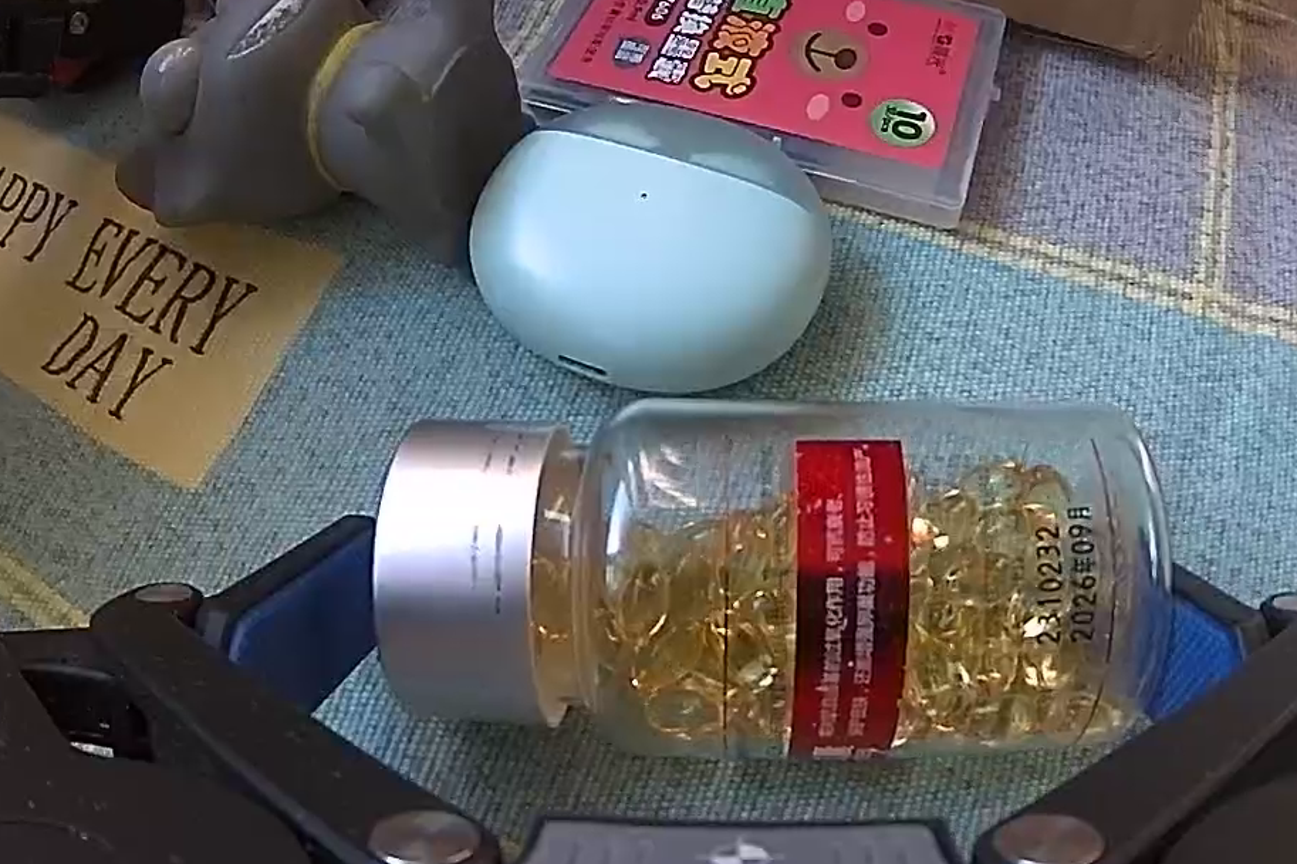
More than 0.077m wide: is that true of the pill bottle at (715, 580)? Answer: Nope.
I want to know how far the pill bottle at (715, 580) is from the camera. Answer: 4.2in from the camera.
